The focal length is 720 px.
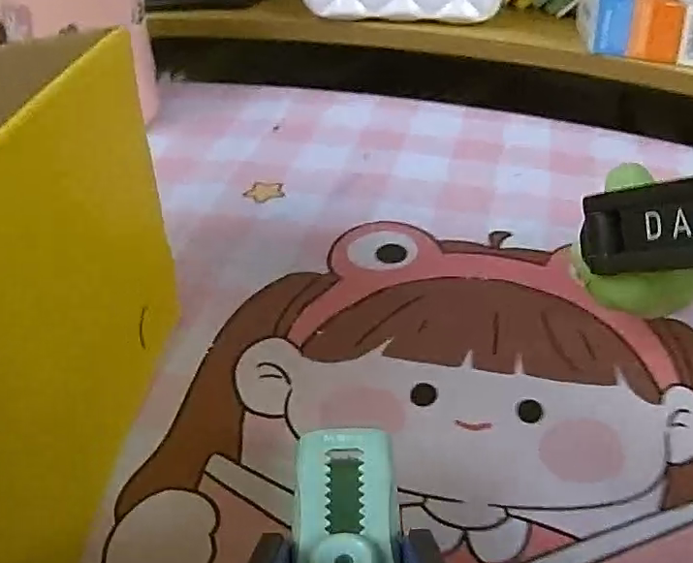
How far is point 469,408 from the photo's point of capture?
0.788 feet

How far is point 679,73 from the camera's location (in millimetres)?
396

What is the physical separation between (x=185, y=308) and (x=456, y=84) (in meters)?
0.27

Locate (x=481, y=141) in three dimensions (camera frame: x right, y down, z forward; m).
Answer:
(0.075, -0.079, 0.396)

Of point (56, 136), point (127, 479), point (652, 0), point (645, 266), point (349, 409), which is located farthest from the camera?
point (652, 0)

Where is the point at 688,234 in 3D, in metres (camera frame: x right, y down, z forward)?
(0.072, -0.011, 0.141)

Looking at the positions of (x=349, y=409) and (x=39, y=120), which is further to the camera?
(x=349, y=409)

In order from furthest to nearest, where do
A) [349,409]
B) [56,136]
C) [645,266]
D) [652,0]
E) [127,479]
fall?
1. [652,0]
2. [349,409]
3. [127,479]
4. [56,136]
5. [645,266]

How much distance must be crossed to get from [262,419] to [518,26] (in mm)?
325

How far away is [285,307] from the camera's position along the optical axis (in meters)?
0.28

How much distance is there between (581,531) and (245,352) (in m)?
0.14

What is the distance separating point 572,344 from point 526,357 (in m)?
0.02

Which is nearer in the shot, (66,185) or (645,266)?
(645,266)

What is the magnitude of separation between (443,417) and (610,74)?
27.9cm

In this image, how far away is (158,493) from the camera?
21.4cm

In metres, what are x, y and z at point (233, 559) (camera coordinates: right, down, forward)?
(-0.033, 0.079, 0.195)

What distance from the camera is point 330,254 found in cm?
31.2

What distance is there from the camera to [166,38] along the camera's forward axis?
1.681ft

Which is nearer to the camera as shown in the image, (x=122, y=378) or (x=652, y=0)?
(x=122, y=378)

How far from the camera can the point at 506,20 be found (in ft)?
1.47

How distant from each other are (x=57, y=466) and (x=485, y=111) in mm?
332

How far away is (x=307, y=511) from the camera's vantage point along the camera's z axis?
0.14m

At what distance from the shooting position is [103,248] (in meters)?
0.21
